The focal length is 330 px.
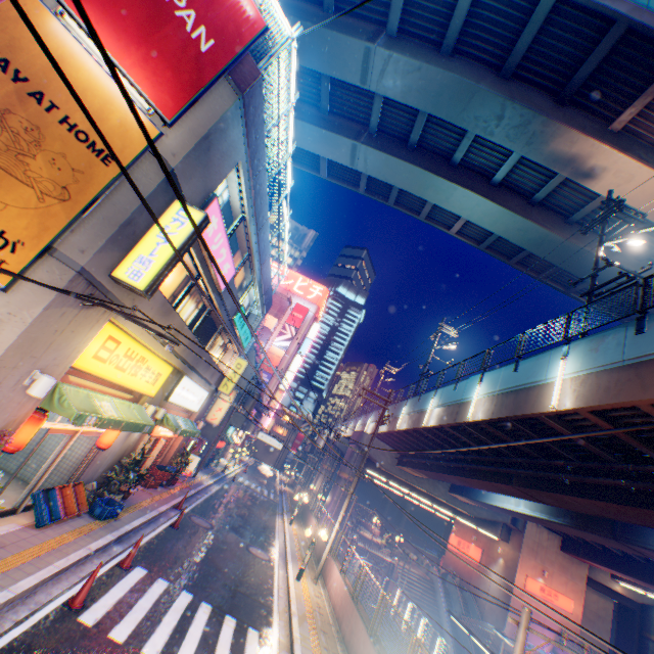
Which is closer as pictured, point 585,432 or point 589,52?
point 585,432

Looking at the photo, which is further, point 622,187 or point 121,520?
point 622,187

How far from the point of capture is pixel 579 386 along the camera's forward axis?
32.6ft

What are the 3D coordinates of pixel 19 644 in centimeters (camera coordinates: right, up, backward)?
(-530, -547, -564)

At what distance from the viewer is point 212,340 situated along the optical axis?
57.7 feet

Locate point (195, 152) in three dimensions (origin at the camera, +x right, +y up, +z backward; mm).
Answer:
(-3222, 4275, -8023)

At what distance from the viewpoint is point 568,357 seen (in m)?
11.0

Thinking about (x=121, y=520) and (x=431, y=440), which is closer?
(x=121, y=520)

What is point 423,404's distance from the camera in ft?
71.1

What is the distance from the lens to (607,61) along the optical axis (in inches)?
568

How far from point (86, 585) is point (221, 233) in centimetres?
972

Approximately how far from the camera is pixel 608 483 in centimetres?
1102

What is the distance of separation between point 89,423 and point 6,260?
4247 mm

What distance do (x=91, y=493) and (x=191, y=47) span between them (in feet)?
44.2

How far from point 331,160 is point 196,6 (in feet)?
64.0

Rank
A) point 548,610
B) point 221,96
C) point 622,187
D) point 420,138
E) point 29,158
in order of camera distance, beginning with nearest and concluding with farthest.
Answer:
point 29,158 → point 221,96 → point 622,187 → point 420,138 → point 548,610

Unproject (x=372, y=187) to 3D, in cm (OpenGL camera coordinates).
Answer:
(363, 1114, -2611)

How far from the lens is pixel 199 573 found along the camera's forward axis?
11.1 meters

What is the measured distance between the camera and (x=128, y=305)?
27.6ft

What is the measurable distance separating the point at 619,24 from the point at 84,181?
2018 cm

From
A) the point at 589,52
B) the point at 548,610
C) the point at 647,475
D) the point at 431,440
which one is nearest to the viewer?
the point at 647,475

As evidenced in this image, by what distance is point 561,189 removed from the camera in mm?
19703

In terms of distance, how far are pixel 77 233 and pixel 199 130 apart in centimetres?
378
